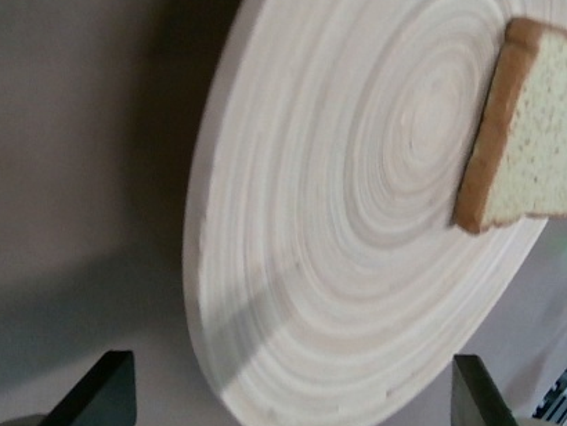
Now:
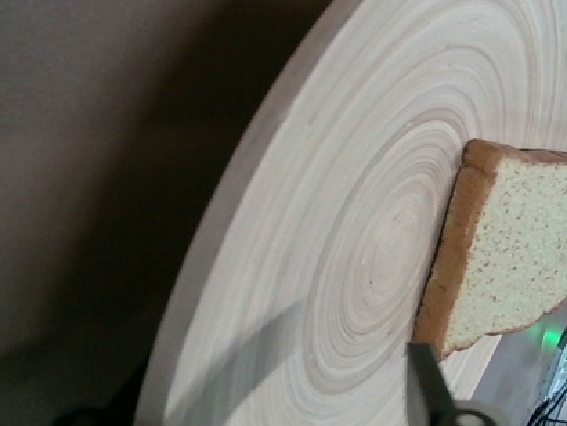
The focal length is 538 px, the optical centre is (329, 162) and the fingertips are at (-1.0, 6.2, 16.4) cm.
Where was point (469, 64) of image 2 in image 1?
out of view
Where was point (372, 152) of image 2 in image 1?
[408, 5]
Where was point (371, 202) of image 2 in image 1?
[408, 60]
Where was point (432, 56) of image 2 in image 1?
out of view
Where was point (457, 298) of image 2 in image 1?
[496, 172]
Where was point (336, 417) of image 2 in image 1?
[377, 269]
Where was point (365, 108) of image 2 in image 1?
out of view
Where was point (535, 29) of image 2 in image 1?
out of view
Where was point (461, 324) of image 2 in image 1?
[500, 199]
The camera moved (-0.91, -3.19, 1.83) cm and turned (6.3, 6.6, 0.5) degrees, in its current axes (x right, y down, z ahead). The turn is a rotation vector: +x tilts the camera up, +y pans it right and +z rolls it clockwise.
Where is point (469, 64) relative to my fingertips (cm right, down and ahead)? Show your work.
Match in image 1: out of view, so can't triangulate
Depth by eye ≈ 21.7 cm
Right of the camera = (x − centre x) × depth / focal length = (469 − 329) × 21.7 / 538 = 5.6 cm
Down from the camera = (y − centre y) × depth / focal length = (64 − 162) × 21.7 / 538 = -4.0 cm
Offset = (right, down, depth) − fingertips = (5.6, -4.0, 21.7) − (-1.0, 6.2, 16.4) = (6.6, -10.2, 5.3) cm
Between the fingers? no
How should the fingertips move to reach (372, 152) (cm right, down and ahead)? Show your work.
Match in image 1: (408, 5)
Lens distortion: small
Without the rotation = (408, 5) rotated by (-6.3, -6.6, -0.5) degrees = (343, 68)
Disparity in y = 68 − 152 = -84 px
Pixels from centre = 68 − 162 = -94 px
Depth = (focal length × move down − pixels from centre × move ahead) / disparity = (538 × (-3.19) − (-94) × 1.83) / (-84) = (-1716.22 − (-172.02)) / (-84) = -1544.2 / (-84) = 18.4 cm
Right of the camera = (x − centre x) × depth / focal length = (372 − 329) × 18.4 / 538 = 1.5 cm
Down from the camera = (y − centre y) × depth / focal length = (152 − 162) × 18.4 / 538 = -0.3 cm
Offset = (right, down, depth) − fingertips = (1.5, -0.3, 18.4) − (-1.0, 6.2, 16.4) = (2.5, -6.5, 2.0) cm
Between the fingers? no
